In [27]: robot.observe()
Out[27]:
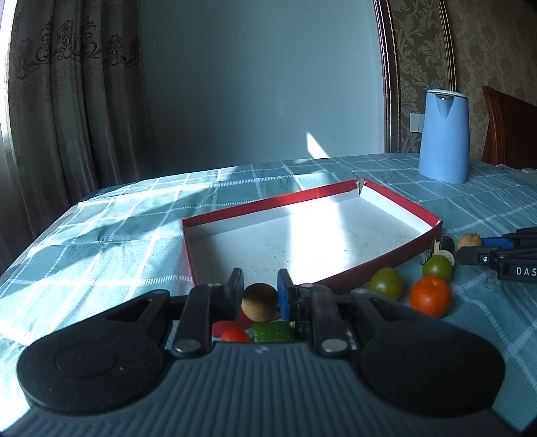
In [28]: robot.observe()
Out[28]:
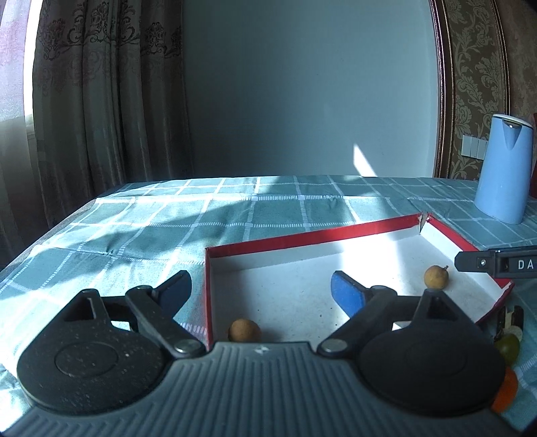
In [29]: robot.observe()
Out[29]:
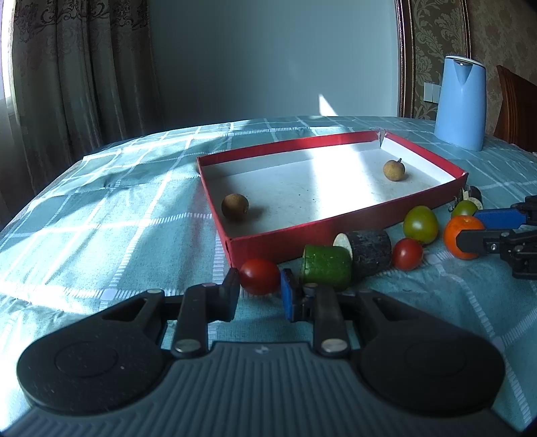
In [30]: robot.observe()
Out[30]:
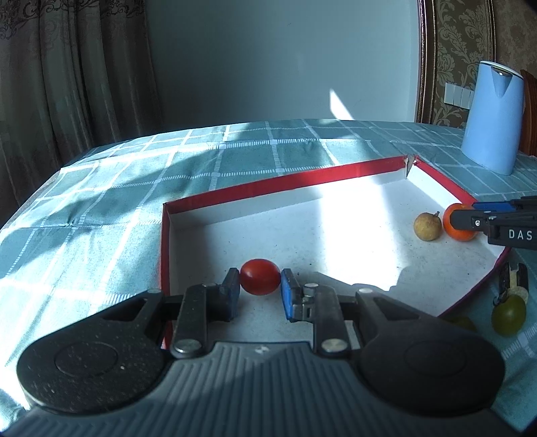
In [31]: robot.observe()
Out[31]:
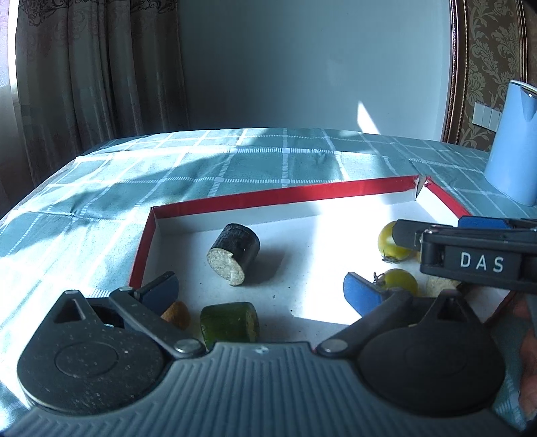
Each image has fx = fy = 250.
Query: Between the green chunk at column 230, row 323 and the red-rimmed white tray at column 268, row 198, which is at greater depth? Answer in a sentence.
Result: Comparing the red-rimmed white tray at column 268, row 198 and the green chunk at column 230, row 323, the more distant object is the red-rimmed white tray.
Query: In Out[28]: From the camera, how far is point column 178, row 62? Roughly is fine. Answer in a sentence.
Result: By my estimate, point column 178, row 62 is 1100 millimeters from the camera.
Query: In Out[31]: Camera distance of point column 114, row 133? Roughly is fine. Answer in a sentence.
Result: Relative to the camera, point column 114, row 133 sits at a depth of 838 millimeters.
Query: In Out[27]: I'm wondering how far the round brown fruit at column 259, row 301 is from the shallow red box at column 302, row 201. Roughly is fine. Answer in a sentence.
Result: The vector from the shallow red box at column 302, row 201 to the round brown fruit at column 259, row 301 has a length of 275 millimeters.
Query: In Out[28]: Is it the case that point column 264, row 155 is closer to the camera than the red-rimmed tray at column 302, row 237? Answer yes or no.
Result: No.
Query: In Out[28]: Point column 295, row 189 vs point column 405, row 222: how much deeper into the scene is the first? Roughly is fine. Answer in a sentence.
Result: The distance from the camera to point column 295, row 189 exceeds that to point column 405, row 222 by 221 millimeters.
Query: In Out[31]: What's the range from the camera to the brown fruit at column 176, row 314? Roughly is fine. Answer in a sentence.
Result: The depth at the brown fruit at column 176, row 314 is 145 millimeters.
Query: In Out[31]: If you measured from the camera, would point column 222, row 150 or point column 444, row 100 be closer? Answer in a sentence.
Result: Out of point column 222, row 150 and point column 444, row 100, closest to the camera is point column 222, row 150.
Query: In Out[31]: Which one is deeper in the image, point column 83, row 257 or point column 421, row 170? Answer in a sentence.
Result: Measured from the camera, the farther of point column 421, row 170 and point column 83, row 257 is point column 421, row 170.
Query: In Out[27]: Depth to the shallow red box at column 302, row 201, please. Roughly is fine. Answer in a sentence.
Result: Seen from the camera, the shallow red box at column 302, row 201 lies at a depth of 403 millimeters.
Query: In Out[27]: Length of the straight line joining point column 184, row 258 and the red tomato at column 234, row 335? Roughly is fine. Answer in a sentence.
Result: Between point column 184, row 258 and the red tomato at column 234, row 335, the distance is 163 millimeters.
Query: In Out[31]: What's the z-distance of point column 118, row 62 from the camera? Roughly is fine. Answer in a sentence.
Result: From where the picture was taken, point column 118, row 62 is about 717 millimeters away.
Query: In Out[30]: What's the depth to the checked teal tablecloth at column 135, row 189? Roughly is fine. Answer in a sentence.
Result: The camera's distance to the checked teal tablecloth at column 135, row 189 comes out to 336 millimeters.
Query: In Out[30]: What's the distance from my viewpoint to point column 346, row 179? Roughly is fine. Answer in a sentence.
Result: The photo places point column 346, row 179 at a depth of 283 millimeters.
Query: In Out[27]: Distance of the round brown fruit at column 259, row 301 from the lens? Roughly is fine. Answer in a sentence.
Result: Along the camera's viewing axis, the round brown fruit at column 259, row 301 is 147 millimeters out.
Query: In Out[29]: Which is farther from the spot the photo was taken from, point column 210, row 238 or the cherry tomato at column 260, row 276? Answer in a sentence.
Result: Of the pair point column 210, row 238 and the cherry tomato at column 260, row 276, the one farther out is point column 210, row 238.
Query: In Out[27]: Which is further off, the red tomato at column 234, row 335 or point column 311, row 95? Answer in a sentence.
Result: In terms of distance to the camera, between the red tomato at column 234, row 335 and point column 311, row 95 the larger belongs to point column 311, row 95.
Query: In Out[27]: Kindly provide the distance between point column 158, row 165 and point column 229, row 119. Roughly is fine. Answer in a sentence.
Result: The distance of point column 158, row 165 from point column 229, row 119 is about 504 millimeters.
